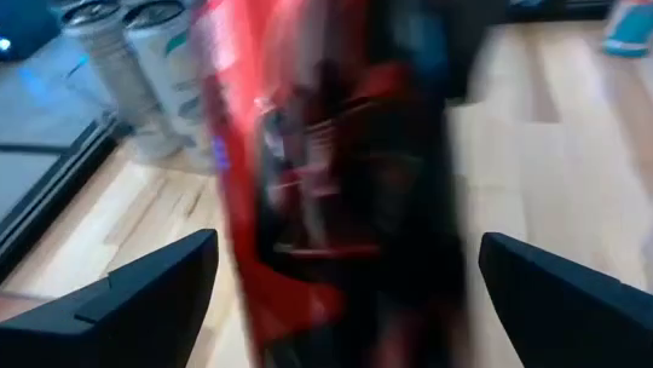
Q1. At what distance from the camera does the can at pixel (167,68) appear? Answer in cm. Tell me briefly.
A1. The estimated depth of the can at pixel (167,68) from the camera is 32.3 cm.

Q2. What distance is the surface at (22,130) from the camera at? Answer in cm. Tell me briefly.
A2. Looking through the camera, the surface at (22,130) is about 210.8 cm away.

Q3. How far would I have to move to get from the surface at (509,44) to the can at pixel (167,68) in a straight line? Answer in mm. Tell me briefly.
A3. The distance separating the surface at (509,44) and the can at pixel (167,68) is roughly 417 mm.

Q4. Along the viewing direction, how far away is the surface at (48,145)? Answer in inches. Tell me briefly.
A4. From where the picture was taken, the surface at (48,145) is about 77.6 in away.

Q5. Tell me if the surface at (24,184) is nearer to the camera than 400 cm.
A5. Yes.

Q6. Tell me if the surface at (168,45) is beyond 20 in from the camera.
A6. No.

